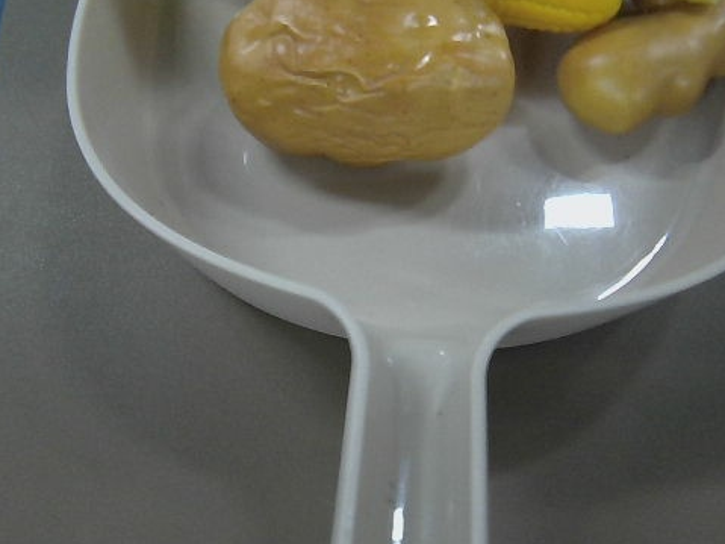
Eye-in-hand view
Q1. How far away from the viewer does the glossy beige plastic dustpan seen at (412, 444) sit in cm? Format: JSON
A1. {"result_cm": 17.3}

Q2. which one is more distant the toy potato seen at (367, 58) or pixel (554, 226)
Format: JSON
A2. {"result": "pixel (554, 226)"}

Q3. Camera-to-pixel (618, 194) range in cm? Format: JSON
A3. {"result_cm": 24.5}

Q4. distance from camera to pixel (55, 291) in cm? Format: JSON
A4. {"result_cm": 23.2}

